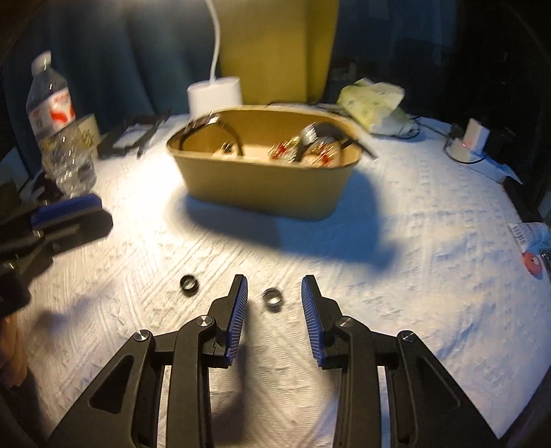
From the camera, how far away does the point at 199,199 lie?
188 millimetres

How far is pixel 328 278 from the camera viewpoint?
0.450 ft

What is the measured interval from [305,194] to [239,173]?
0.162 feet

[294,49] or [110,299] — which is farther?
[294,49]

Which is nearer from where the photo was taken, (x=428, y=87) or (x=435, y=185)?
(x=435, y=185)

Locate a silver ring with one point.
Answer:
[272, 300]

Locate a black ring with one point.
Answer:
[188, 285]

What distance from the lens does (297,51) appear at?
0.926 feet

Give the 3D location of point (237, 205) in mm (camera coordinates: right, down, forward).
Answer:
(-31, -19, 178)

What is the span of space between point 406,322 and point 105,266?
0.24 m

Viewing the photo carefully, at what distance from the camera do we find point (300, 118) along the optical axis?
20.6cm

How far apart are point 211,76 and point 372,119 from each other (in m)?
0.27

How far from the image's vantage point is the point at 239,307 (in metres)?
0.10

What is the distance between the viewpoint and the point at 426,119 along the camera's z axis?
38.7 centimetres

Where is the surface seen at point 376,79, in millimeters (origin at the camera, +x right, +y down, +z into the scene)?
(240, -348, 360)

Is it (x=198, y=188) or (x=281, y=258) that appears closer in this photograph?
(x=281, y=258)

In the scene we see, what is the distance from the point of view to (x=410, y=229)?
16.2 centimetres

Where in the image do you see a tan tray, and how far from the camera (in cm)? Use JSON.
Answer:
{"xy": [268, 193], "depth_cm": 15.5}

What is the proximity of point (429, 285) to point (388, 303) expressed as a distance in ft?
0.14

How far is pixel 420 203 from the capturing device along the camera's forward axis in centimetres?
18.4
